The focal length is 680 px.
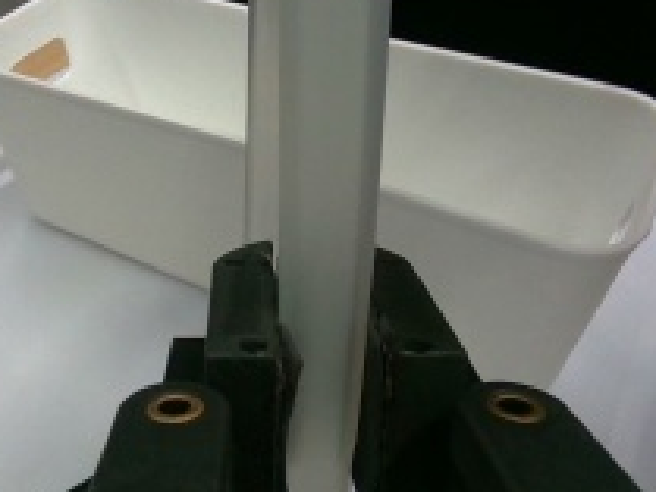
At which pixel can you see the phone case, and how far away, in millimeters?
(315, 217), 73 millimeters

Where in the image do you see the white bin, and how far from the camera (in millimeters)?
[519,170], 302 millimeters

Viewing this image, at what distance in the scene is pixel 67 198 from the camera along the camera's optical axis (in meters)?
0.308

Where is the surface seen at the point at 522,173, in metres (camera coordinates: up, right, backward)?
(0.030, 0.081, -0.302)

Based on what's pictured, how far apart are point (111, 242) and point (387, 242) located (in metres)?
0.148

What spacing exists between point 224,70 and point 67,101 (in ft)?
0.313

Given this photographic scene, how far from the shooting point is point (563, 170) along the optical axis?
0.292 m

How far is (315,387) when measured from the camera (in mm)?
81

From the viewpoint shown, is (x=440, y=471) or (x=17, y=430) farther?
(x=17, y=430)

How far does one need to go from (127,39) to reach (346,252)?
0.313 metres

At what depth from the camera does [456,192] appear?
323 millimetres

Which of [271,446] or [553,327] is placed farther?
[553,327]

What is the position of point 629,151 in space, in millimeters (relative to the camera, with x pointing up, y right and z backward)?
(35, 111, -273)

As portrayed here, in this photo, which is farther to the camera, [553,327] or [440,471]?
[553,327]

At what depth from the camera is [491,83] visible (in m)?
0.287

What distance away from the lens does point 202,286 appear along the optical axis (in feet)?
1.003

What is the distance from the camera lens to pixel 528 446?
0.226 ft

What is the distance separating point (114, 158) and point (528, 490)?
241 millimetres

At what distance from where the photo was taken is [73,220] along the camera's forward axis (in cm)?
31.9
